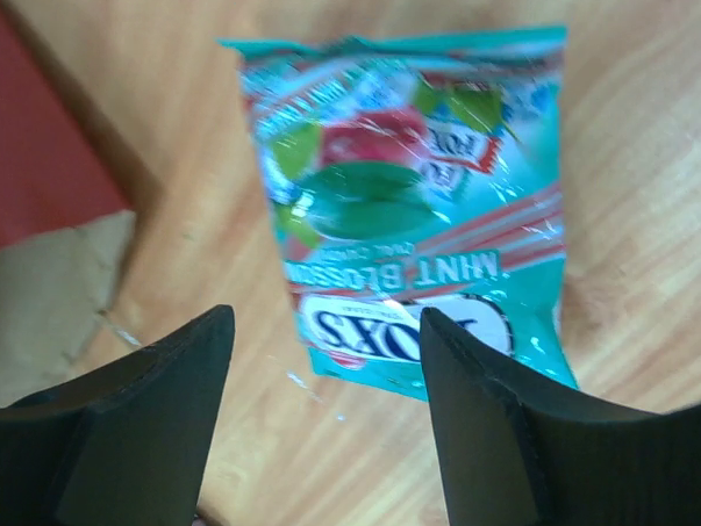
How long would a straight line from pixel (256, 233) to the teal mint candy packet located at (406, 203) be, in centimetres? 10
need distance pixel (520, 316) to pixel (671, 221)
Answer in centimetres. 6
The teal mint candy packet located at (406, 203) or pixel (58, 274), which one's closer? teal mint candy packet located at (406, 203)
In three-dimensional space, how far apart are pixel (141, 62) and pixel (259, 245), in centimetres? 12
